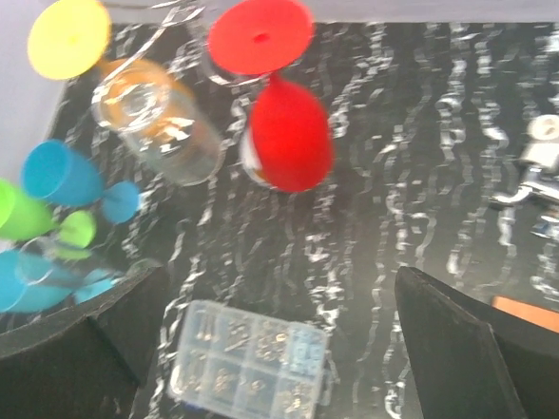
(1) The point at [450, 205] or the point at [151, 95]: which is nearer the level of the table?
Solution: point at [450, 205]
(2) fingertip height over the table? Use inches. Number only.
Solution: 16.9
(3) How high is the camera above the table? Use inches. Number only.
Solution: 22.5
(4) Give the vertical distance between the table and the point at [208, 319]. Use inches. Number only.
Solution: 1.5
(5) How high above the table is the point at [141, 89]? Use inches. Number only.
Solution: 13.2
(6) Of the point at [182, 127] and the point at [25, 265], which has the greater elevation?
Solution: point at [182, 127]
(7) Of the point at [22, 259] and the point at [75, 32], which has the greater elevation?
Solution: point at [75, 32]
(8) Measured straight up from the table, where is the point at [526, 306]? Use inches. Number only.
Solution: 0.8
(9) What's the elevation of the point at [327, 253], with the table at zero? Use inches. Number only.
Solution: 0.0
